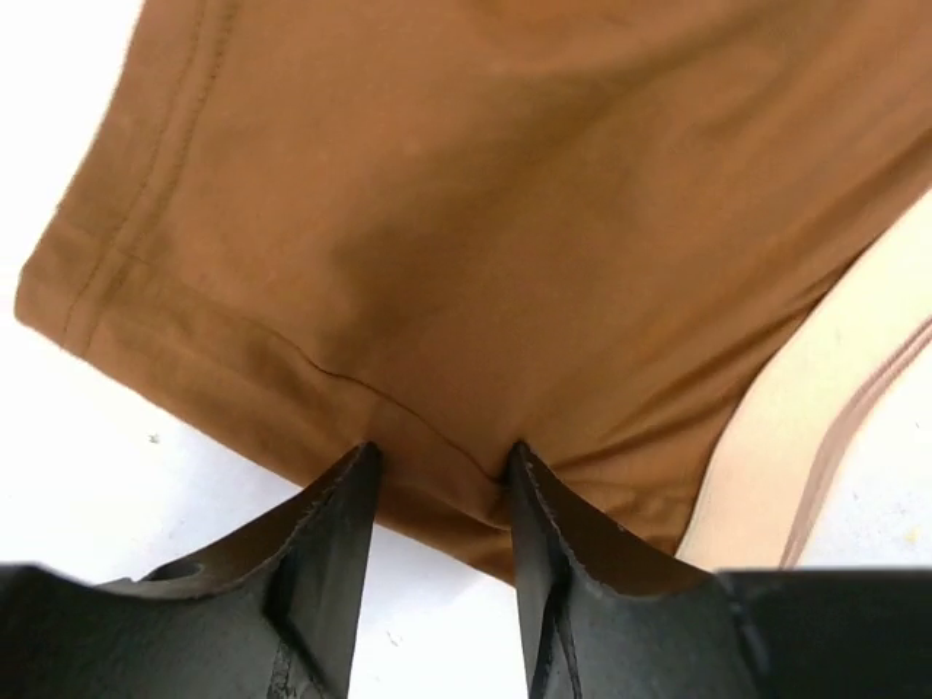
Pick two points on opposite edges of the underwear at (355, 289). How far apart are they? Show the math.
True size: about 19.4 cm
Endpoints: (19, 289), (830, 289)
Apparent size = 830 - 19 = 811 px
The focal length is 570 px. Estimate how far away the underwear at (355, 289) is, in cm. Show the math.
Distance = focal length * true size / apparent size = 570 * 19.4 / 811 = 13.6 cm
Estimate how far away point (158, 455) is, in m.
0.15
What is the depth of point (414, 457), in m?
0.15
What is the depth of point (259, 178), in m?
0.12
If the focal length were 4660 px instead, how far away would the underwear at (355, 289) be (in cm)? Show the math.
Distance = focal length * true size / apparent size = 4660 * 19.4 / 811 = 111.5 cm
